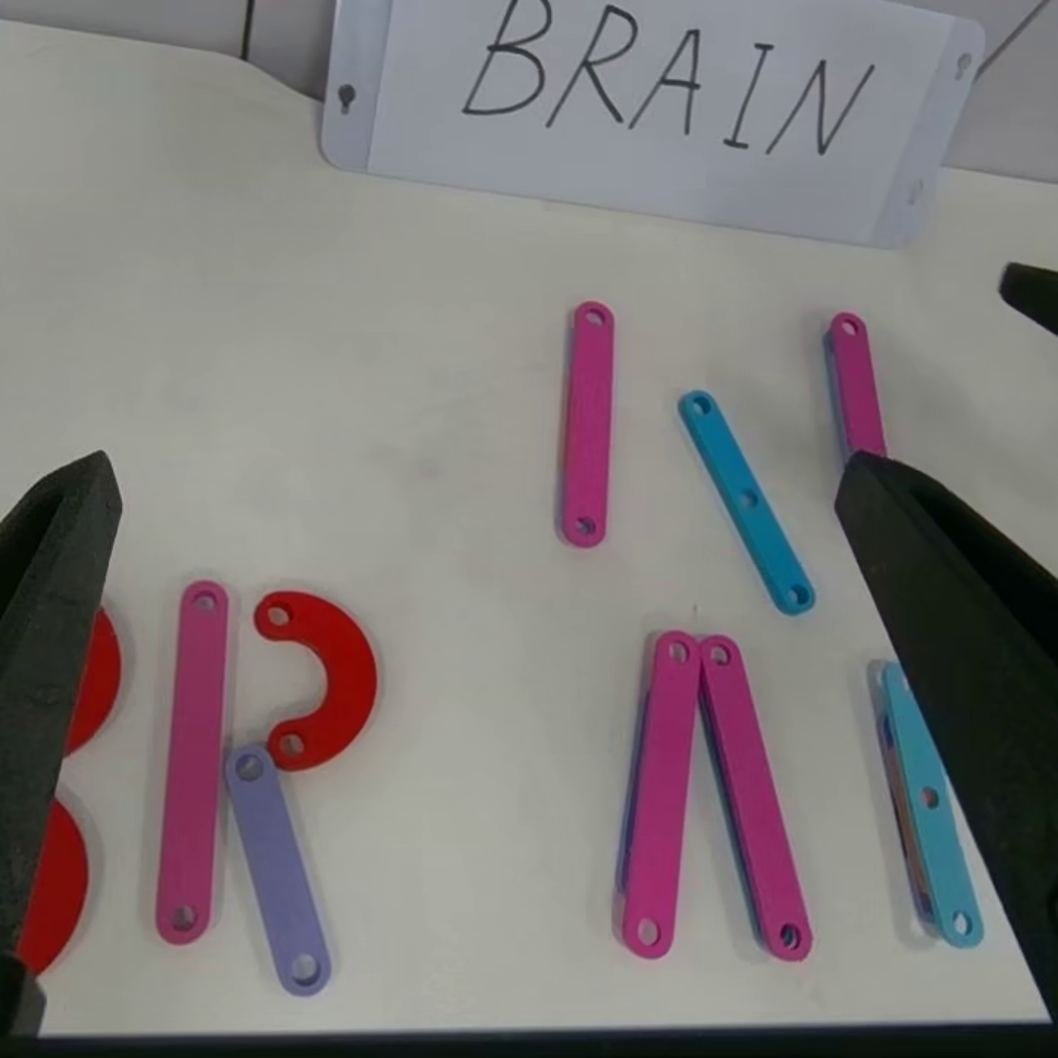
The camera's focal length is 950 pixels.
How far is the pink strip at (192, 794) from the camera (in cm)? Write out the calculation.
Real span ≈ 12.8 cm
Edge pixels: (181, 944), (208, 580)
Apparent span = sqrt((208 - 181)^2 + (944 - 580)^2) = 365 px
Distance = focal length * real span / apparent span = 950 * 12.8 / 365 = 33.3 cm
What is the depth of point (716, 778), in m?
0.391
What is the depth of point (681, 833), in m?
0.367
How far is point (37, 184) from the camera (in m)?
0.424
